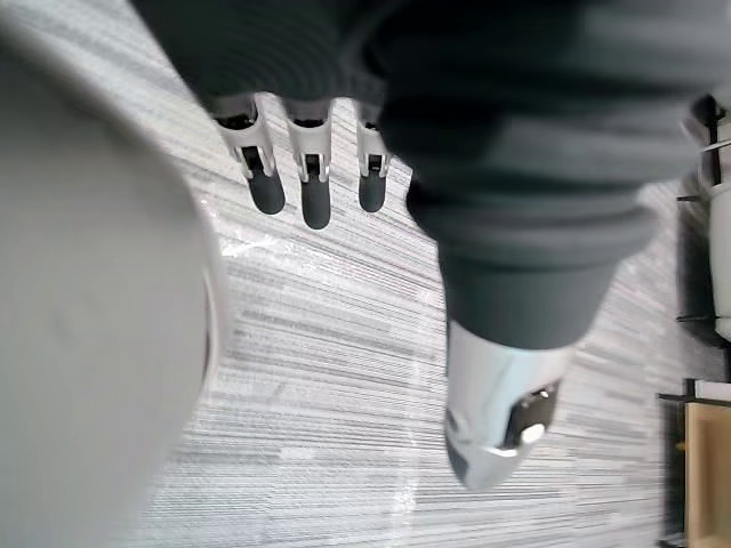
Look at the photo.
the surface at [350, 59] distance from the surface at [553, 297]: 5.8 cm
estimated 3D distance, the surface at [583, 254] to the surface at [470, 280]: 2.0 cm
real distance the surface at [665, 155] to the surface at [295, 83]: 7.0 cm
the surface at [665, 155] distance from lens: 5.3 cm
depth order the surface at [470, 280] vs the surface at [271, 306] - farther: the surface at [271, 306]
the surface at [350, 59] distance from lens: 6.5 cm
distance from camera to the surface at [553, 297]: 6.4 cm
